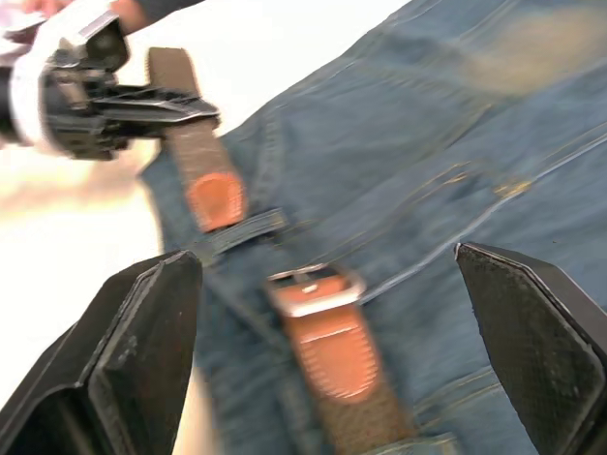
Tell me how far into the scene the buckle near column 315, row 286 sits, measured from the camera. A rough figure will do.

19 cm

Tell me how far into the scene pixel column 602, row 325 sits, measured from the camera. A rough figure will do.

6 cm

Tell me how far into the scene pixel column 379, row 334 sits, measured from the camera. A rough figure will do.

18 cm

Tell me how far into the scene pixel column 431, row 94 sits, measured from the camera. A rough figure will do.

34 cm

